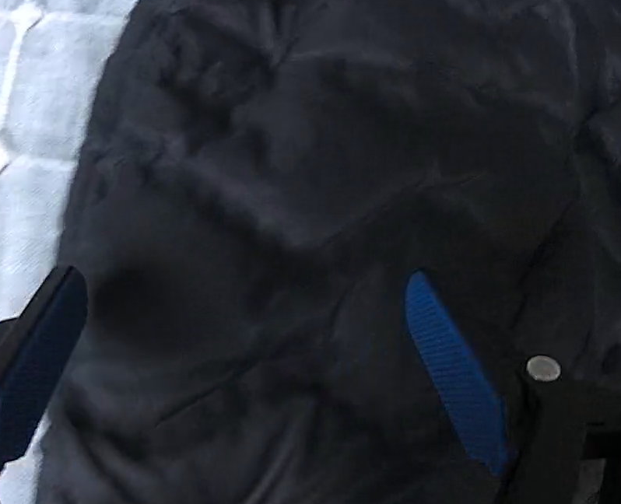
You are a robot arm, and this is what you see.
Q1. What depth would a depth sensor at the camera report for the dark padded jacket at (380, 126)? Reply in plain English. If something is missing from the image, reply 'can't see it'.
A1. Close to 168 millimetres.

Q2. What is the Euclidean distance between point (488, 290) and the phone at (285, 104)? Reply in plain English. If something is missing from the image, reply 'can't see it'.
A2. can't see it

Q3. What is the distance between point (589, 152) and point (566, 281), measured point to point? Reply in plain English.
A3. approx 77 millimetres

Q4. Need the closer of point (575, 316) and point (354, 381) to the camera. Reply in plain English.
A4. That would be point (354, 381).

